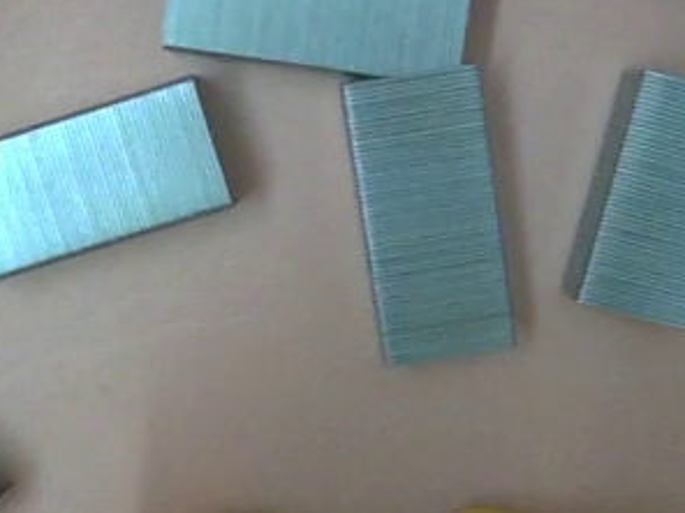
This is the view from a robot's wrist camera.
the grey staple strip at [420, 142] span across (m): 0.012
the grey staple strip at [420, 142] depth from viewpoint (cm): 8.2
